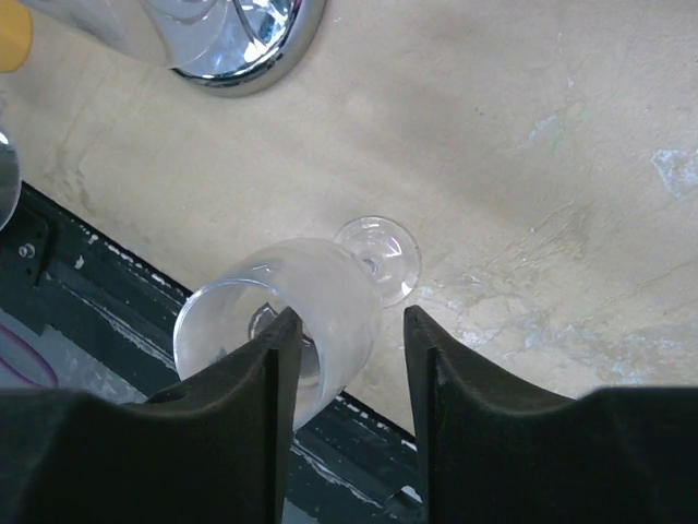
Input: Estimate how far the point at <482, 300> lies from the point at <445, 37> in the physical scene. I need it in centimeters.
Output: 17.2 cm.
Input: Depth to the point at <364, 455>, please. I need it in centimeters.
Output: 33.8 cm.
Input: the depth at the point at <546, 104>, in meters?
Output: 0.259 m.
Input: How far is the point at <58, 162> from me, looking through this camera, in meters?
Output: 0.378 m.
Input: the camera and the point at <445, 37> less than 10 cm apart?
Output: Nope.
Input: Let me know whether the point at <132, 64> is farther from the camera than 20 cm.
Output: Yep.
